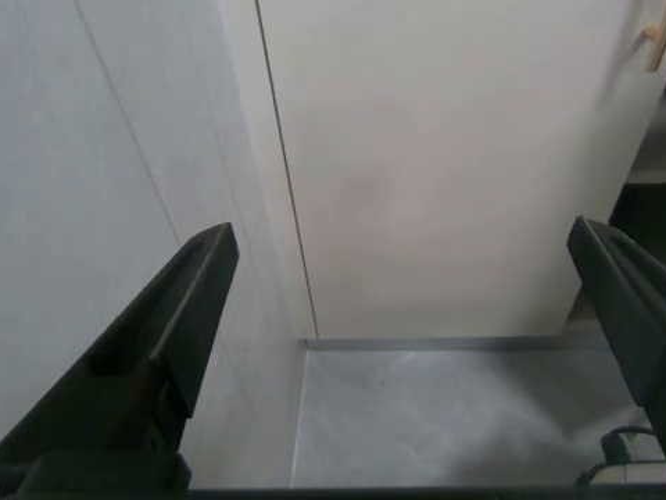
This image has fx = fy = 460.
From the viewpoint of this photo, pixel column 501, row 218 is 558 mm away.
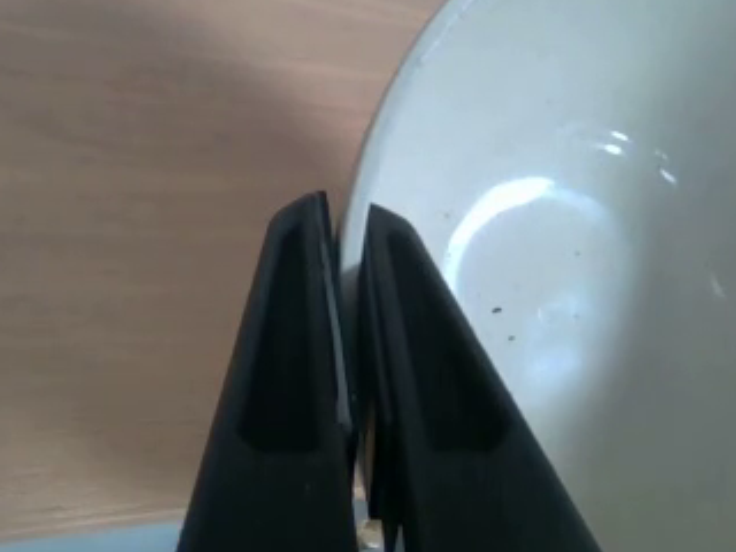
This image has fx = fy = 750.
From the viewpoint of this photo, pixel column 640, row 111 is 165 mm away.
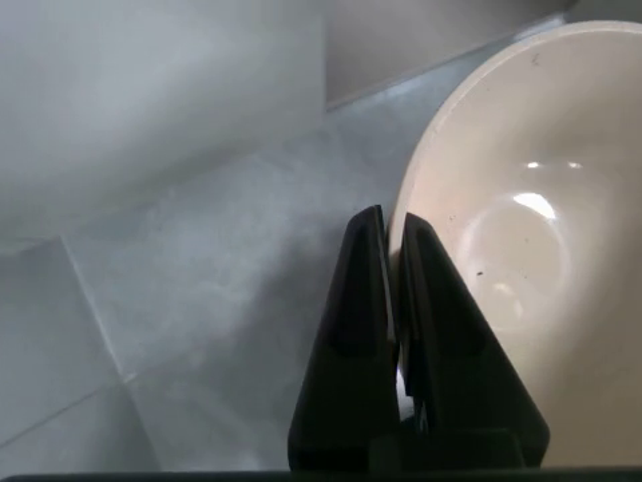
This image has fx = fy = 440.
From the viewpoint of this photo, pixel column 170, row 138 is 445 mm away.
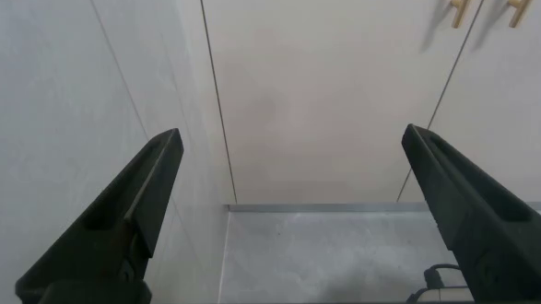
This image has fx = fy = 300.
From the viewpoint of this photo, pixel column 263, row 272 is 741 mm away.
